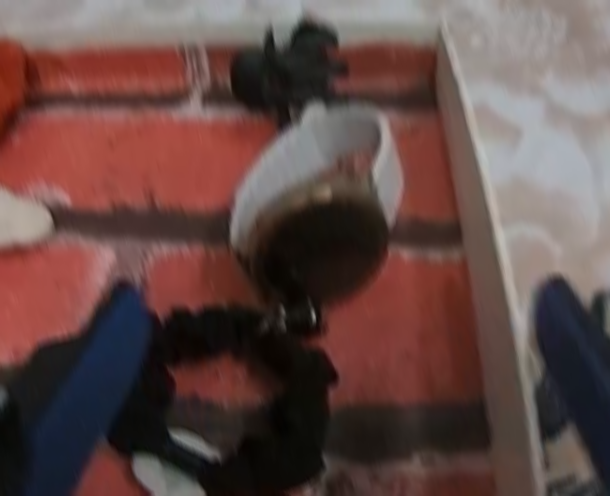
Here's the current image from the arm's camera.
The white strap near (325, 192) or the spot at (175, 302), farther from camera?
spot at (175, 302)
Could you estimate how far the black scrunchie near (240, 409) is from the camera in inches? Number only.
7
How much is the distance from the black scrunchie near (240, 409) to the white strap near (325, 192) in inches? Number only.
3
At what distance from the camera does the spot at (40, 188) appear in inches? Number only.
9
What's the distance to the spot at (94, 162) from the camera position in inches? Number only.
10
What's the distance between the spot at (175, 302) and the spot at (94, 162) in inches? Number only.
3
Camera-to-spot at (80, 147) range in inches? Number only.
10
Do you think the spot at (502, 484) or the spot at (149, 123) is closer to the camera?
spot at (502, 484)
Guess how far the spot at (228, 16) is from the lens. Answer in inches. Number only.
12
